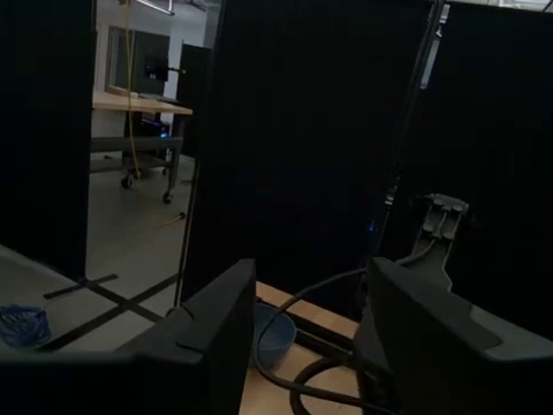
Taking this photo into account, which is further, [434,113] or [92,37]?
[92,37]

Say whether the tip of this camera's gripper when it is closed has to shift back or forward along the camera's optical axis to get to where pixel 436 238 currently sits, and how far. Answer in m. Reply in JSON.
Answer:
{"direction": "forward", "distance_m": 0.323}

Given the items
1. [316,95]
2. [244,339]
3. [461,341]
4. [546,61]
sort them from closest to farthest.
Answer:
[461,341]
[244,339]
[546,61]
[316,95]

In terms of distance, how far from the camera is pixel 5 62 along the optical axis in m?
2.086

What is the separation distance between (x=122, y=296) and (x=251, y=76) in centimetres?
157.1

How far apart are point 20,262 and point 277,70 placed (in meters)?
2.110

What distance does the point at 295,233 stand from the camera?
156.6cm

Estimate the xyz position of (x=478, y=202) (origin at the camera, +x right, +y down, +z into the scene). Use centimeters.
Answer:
(70.4, -1.8, 129.1)

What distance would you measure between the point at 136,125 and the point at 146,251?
1.580 meters

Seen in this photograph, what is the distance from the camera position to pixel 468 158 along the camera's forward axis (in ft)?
4.193

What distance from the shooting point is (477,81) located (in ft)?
4.038

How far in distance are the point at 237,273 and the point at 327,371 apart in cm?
73.8

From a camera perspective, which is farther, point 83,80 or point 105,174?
point 105,174

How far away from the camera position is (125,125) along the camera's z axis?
356.0 cm

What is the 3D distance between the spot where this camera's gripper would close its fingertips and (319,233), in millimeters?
1421

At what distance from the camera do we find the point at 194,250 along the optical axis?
6.008 ft

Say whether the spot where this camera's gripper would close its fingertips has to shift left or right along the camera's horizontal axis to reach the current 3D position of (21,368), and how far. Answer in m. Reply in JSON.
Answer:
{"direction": "left", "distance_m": 0.034}

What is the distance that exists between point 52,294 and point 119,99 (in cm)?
196.1

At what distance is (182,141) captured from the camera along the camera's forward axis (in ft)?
13.225

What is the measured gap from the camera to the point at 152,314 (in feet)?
7.164

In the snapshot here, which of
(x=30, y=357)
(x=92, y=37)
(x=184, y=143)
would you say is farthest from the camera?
(x=184, y=143)

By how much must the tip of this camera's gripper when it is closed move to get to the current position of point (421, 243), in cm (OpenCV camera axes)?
(15.7, 2.2, 32.0)

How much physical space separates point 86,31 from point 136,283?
59.32 inches

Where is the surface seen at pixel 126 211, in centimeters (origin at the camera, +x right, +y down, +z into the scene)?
(-144.1, 3.9, 357.1)

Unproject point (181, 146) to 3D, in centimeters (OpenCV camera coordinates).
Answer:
(-103.0, -65.5, 405.0)

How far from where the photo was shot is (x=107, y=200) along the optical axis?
12.317 ft

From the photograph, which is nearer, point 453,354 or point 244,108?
point 453,354
